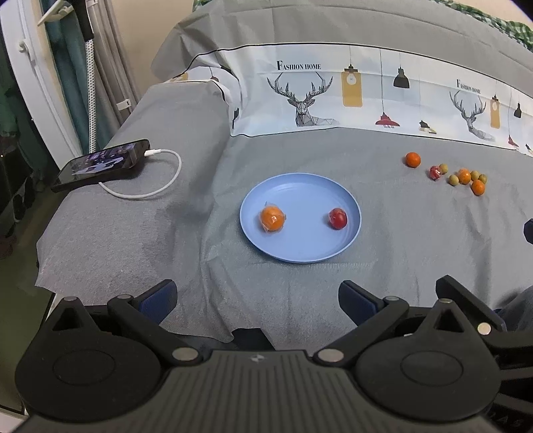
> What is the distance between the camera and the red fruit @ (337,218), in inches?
15.0 in.
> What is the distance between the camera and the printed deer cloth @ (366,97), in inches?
24.6 in.
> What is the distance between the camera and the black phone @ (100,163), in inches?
11.3 in.
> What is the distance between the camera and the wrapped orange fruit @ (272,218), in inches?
14.9 in.
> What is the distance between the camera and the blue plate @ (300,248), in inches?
14.6 in.
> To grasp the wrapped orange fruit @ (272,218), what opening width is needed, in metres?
0.039 m.
